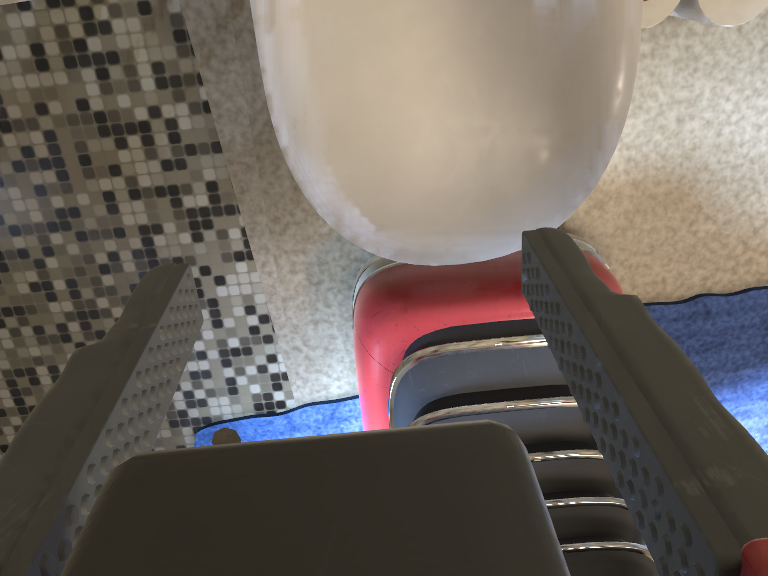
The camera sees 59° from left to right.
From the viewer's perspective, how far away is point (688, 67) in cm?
108.3

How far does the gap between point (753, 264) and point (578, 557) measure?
0.701 m

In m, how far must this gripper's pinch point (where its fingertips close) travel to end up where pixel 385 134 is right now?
0.523

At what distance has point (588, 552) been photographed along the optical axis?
863 mm

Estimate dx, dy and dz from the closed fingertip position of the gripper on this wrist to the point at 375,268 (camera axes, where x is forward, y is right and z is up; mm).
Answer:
(967, -8, 30)

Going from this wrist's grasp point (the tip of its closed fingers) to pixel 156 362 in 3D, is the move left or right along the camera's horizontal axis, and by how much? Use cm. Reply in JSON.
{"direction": "left", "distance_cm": 3.9}

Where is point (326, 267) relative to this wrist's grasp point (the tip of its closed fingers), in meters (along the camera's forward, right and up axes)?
(1.049, -0.098, 0.034)

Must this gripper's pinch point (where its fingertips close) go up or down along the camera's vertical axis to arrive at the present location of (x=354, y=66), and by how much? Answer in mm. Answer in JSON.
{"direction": "up", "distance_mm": 207}

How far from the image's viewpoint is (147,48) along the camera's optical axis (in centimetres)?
103.8

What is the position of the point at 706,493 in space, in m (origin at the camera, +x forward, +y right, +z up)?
(0.084, 0.040, -0.026)

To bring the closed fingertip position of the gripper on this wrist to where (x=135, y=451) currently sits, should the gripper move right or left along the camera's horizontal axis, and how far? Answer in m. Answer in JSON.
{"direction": "left", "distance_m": 0.038}

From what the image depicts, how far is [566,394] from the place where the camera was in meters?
0.984

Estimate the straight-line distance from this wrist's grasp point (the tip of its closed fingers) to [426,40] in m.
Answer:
0.518

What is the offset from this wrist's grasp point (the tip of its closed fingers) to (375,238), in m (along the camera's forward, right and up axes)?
(0.554, -0.003, 0.050)

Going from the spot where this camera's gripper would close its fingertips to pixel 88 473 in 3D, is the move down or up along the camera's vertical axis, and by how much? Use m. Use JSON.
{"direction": "down", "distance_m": 0.031}

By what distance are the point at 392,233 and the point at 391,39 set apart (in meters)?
0.196

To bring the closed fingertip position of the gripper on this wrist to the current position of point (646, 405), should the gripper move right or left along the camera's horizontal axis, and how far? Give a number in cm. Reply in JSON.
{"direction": "right", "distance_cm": 4.5}

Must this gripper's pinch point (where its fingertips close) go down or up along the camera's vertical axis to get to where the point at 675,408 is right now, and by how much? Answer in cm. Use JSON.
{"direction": "down", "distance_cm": 2.0}

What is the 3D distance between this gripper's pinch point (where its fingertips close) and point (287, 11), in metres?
0.519

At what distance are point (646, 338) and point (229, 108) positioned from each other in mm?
1055
